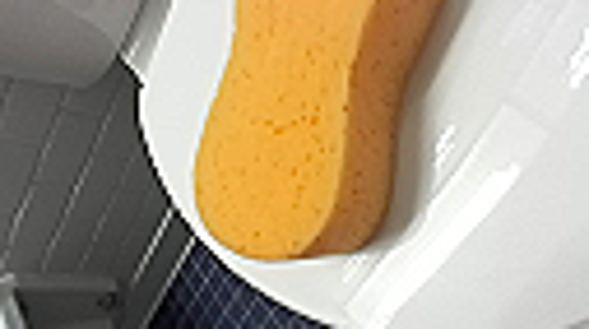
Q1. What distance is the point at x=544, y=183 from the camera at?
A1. ~19.6 cm

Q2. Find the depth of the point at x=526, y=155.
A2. ~20.3 cm

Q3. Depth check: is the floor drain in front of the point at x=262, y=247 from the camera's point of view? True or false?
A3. This image doesn't seem to have a floor drain in it.

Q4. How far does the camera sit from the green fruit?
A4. This image doesn't seem to have a green fruit in it.

